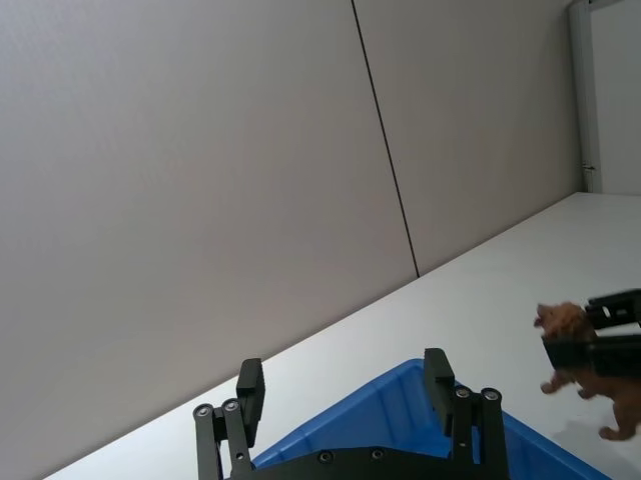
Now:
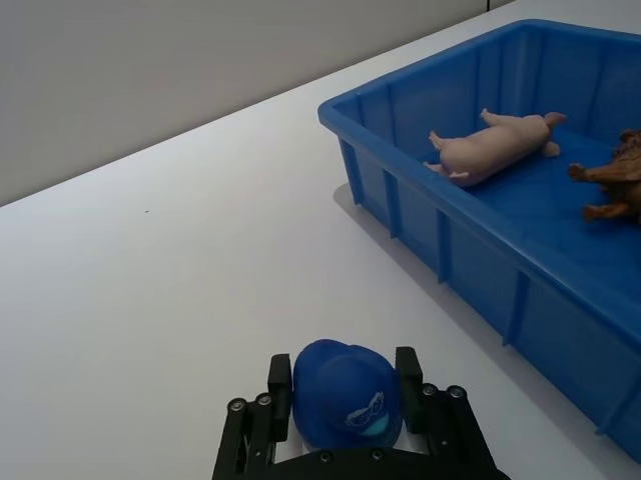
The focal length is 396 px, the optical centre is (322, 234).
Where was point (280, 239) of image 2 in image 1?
out of view
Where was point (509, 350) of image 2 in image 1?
out of view
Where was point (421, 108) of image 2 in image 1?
[338, 446]
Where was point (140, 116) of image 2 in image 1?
[117, 412]
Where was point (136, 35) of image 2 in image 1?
[120, 350]
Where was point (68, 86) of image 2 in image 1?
[56, 400]
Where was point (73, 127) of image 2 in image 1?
[54, 433]
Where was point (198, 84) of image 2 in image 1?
[171, 377]
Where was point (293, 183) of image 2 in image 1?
out of view
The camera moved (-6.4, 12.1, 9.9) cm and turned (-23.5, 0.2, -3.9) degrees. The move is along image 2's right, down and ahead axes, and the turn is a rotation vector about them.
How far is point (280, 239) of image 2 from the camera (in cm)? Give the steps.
In image 1: out of view, so can't triangulate
Depth by eye ≈ 27.2 cm
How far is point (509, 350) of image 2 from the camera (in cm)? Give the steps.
In image 1: out of view, so can't triangulate
Depth by eye ≈ 18.1 cm
